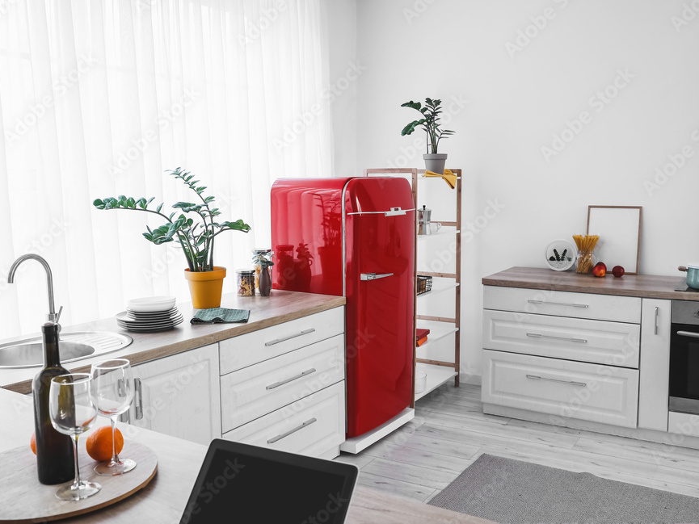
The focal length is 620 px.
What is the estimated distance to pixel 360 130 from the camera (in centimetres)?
456

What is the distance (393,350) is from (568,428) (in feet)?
3.69

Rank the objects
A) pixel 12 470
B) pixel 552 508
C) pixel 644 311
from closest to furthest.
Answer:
pixel 12 470
pixel 552 508
pixel 644 311

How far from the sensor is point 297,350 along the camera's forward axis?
2.77 metres

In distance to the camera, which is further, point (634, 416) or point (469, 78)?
point (469, 78)

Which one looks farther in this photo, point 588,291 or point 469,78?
point 469,78

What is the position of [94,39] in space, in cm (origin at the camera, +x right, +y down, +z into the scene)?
(-106, -92, 262)

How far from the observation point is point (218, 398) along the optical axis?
2.40 meters

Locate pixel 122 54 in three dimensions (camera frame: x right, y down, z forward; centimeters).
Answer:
(-99, -90, 274)

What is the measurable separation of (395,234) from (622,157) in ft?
5.05

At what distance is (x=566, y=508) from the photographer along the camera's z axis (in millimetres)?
2615

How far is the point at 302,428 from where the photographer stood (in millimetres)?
2827

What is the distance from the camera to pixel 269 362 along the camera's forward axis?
2.62m

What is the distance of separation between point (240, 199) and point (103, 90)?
98 centimetres

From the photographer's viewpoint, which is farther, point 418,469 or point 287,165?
point 287,165

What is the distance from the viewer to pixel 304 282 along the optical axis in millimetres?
3181

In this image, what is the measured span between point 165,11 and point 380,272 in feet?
5.27

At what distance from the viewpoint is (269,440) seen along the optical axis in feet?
8.72

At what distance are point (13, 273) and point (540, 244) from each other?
315 cm

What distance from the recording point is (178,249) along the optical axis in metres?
2.85

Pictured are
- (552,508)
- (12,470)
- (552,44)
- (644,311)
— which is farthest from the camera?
(552,44)

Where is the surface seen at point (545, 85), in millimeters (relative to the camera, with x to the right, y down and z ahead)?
(1219, -1103, 3860)

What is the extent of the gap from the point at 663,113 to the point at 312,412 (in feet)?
8.51
